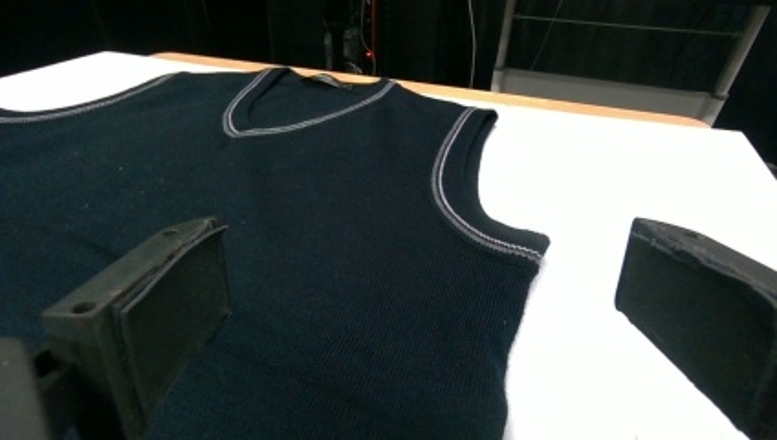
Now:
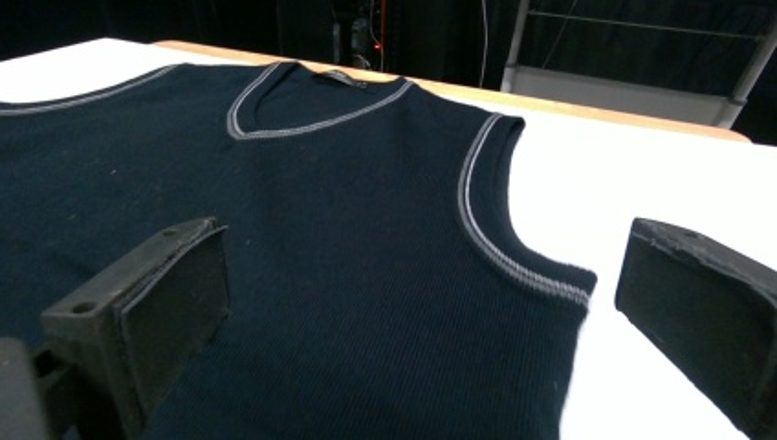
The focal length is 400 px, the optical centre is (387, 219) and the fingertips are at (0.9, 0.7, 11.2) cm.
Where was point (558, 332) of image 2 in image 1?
[511, 283]
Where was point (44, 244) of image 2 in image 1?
[63, 228]
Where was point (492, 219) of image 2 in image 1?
[461, 196]
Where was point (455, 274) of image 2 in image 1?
[426, 241]
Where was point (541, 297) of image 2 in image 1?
[498, 256]
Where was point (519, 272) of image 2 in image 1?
[481, 237]
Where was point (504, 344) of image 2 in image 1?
[464, 293]
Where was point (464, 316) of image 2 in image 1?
[432, 274]
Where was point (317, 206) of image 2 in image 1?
[306, 191]
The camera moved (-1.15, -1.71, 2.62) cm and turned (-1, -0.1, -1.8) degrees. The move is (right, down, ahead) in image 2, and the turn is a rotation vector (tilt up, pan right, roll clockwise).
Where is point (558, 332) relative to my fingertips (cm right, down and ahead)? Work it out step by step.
Same point in image 1: (511, 283)
Lens distortion: small
Without the rotation = (511, 283) rotated by (1, 0.1, 1.8) degrees = (509, 280)
Parallax in y = 280 - 332 = -52 px
Pixels from centre = 280 - 219 = 61 px
Depth = (focal length * move down - pixels from centre * move ahead) / parallax = (400 * (-1.71) - 61 * 2.62) / (-52) = (-684 - 159.82) / (-52) = -843.82 / (-52) = 16.2 cm
Right of the camera = (x - centre x) * depth / focal length = (558 - 387) * 16.2 / 400 = 6.9 cm
Down from the camera = (y - centre y) * depth / focal length = (332 - 219) * 16.2 / 400 = 4.6 cm
Offset = (right, down, depth) - fingertips = (6.9, 4.6, 16.2) - (0.9, 0.7, 11.2) = (6.0, 3.9, 5.0) cm
Is that point where the fingertips would close? no
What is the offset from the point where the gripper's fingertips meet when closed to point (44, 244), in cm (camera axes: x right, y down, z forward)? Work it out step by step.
Same point in image 1: (63, 228)
Lens distortion: small
Without the rotation = (63, 228) rotated by (1, 0.1, 1.8) degrees = (64, 211)
Parallax in y = 211 - 244 = -33 px
Pixels from centre = 211 - 219 = -8 px
Depth = (focal length * move down - pixels from centre * move ahead) / parallax = (400 * (-1.71) - (-8) * 2.62) / (-33) = (-684 - (-20.96)) / (-33) = -663.04 / (-33) = 20.1 cm
Right of the camera ≈ -17.4 cm
Down from the camera ≈ 1.3 cm
Offset = (right, down, depth) - fingertips = (-17.4, 1.3, 20.1) - (0.9, 0.7, 11.2) = (-18.3, 0.6, 8.9) cm
Is that point where the fingertips would close? no
